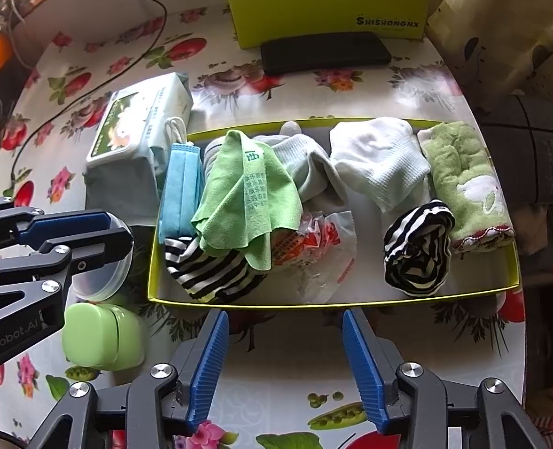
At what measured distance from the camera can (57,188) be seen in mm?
312

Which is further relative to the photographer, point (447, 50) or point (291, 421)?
point (447, 50)

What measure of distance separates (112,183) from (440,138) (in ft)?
0.935

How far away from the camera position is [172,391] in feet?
0.232

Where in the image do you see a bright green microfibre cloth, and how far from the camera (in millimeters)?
(245, 193), 179 millimeters

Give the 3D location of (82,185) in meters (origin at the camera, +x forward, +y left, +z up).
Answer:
(0.301, 0.242, 0.052)

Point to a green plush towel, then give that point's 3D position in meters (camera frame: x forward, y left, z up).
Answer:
(465, 184), at (0.190, -0.147, 0.033)

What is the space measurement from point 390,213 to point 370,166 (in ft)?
0.128

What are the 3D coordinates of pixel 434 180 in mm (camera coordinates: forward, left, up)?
(207, -127, 37)

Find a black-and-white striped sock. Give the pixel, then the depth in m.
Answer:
[209,271], 0.202 m

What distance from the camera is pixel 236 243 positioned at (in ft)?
0.622

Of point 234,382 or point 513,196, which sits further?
point 513,196

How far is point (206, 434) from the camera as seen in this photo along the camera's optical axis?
0.180 meters

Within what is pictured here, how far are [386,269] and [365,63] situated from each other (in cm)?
26.5

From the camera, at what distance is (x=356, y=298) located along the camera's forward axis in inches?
7.85

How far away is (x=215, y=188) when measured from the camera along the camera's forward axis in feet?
0.648

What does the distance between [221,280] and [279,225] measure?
0.059 m

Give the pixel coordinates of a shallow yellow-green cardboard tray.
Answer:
(331, 304)

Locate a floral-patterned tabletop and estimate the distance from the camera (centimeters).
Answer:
[416, 99], 28.0 centimeters

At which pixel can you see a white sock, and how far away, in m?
(378, 160), 0.199 m

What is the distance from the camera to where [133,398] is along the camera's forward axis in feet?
0.200

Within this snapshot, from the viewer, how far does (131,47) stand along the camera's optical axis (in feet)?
1.429

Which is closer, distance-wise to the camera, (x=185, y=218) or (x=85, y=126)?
(x=185, y=218)
